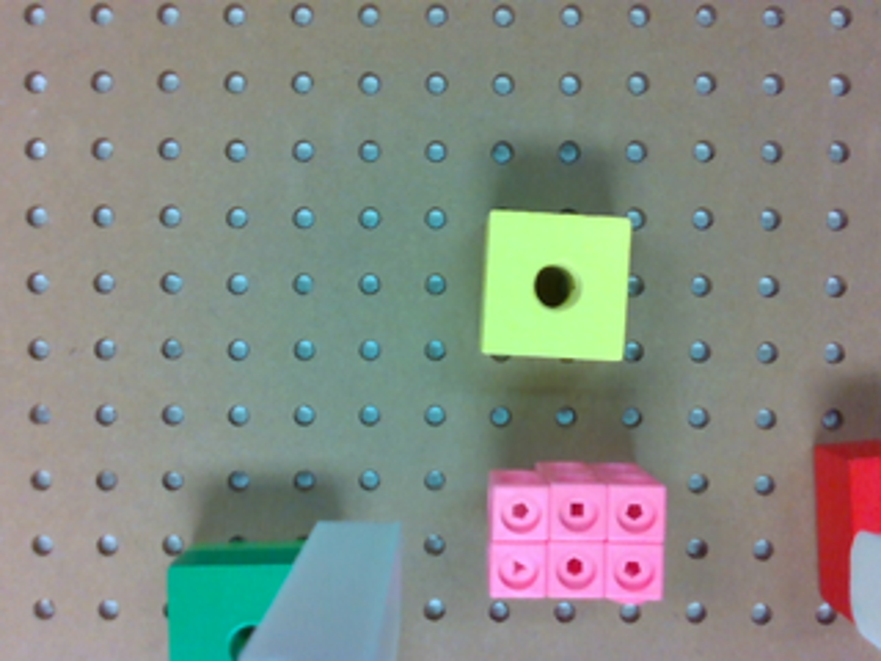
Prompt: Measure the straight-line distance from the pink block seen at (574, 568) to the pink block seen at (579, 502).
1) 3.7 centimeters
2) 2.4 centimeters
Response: 2) 2.4 centimeters

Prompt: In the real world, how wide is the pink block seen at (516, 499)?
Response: 2.0 centimeters

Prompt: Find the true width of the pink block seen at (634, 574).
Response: 1.9 centimeters

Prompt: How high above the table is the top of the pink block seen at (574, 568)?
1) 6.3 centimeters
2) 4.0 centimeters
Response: 2) 4.0 centimeters

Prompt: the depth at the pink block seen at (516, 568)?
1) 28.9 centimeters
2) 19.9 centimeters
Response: 1) 28.9 centimeters

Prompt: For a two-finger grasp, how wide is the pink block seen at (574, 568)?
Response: 1.9 centimeters

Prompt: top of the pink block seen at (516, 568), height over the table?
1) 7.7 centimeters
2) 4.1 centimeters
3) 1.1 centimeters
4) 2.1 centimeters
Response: 2) 4.1 centimeters

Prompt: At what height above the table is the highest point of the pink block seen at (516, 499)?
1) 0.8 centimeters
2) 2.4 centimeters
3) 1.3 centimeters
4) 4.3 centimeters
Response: 4) 4.3 centimeters

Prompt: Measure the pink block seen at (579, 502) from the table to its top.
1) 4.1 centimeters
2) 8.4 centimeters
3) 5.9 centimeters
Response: 1) 4.1 centimeters

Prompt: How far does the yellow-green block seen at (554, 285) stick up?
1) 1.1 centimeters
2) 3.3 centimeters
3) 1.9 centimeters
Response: 2) 3.3 centimeters

